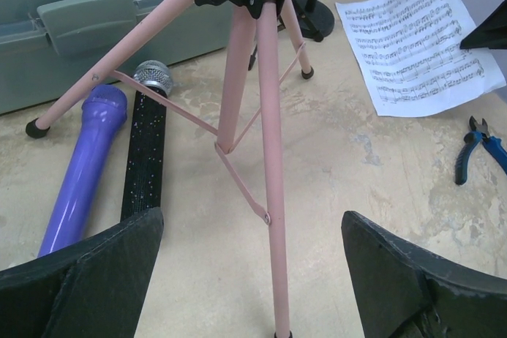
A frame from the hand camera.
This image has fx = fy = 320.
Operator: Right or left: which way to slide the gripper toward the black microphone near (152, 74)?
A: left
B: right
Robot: A
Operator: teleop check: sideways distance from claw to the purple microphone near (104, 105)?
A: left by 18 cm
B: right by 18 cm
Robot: A
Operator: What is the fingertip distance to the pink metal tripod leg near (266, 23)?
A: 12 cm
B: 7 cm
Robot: A
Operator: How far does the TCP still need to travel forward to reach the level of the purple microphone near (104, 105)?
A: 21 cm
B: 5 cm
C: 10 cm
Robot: A
